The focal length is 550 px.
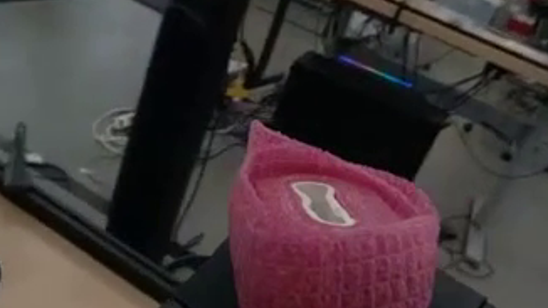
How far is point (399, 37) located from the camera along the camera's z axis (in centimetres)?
274.3

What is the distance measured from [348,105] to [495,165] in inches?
72.88

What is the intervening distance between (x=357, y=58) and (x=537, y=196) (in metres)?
1.645

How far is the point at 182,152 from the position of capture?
105.2cm

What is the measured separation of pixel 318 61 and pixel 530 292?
1339mm

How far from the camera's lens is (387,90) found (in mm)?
2098

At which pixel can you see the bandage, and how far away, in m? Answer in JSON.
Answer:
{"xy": [333, 254], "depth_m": 0.066}

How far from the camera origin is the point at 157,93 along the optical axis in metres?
0.997

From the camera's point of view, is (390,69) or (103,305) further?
(390,69)

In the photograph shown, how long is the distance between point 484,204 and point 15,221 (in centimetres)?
271.7

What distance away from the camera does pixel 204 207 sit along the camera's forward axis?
6.845 ft

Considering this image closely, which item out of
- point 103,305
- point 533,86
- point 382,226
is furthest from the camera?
point 533,86

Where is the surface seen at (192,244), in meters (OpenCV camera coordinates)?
(-0.280, 0.311, 1.864)

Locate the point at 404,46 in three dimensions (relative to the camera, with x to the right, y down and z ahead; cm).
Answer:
(61.3, -50.8, 260.4)

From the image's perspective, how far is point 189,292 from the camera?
0.076 metres

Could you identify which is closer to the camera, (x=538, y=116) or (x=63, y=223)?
(x=63, y=223)

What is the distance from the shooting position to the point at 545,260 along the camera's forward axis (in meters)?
2.660

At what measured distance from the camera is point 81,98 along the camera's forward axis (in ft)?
8.424
